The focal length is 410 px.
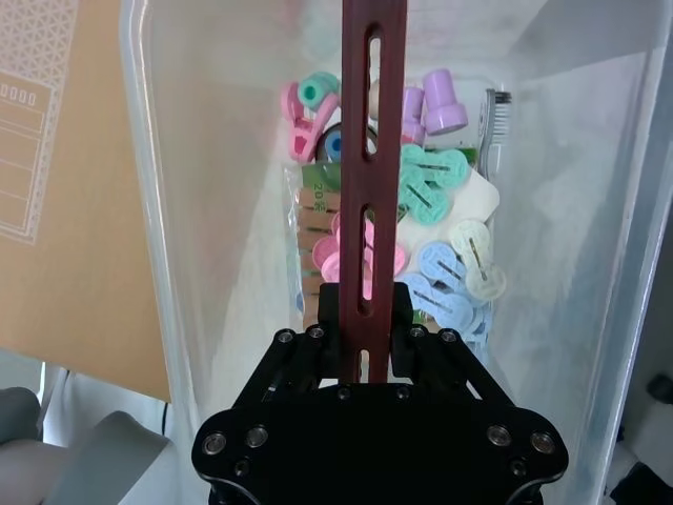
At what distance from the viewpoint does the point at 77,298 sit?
0.458m

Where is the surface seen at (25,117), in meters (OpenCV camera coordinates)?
(-0.322, -0.142, 0.427)

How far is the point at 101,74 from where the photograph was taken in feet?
1.363

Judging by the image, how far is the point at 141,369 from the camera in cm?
46.6

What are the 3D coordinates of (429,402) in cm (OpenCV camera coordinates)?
(2.8, 4.3, 11.9)

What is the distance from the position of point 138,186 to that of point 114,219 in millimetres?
45

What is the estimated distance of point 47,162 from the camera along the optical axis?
435 millimetres

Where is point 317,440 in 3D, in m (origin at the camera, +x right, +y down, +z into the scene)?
(-0.005, 0.049, 0.108)

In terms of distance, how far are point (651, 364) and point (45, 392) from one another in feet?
3.827

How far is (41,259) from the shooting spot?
45.3 centimetres

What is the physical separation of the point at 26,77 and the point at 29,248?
180 mm

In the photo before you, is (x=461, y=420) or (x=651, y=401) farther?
(x=651, y=401)

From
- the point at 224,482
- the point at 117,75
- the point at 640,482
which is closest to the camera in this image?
the point at 224,482

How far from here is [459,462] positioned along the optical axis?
0.336ft

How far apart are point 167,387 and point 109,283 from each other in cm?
13.4

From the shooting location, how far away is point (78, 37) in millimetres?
410

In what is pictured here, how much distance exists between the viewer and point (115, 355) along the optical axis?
1.528ft

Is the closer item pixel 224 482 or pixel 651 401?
pixel 224 482

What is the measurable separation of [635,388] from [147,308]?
1039 mm

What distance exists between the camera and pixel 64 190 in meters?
0.439

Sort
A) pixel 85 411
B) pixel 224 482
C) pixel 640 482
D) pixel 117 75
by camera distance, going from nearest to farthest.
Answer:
1. pixel 224 482
2. pixel 117 75
3. pixel 85 411
4. pixel 640 482

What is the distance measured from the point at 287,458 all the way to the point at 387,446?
0.085 ft
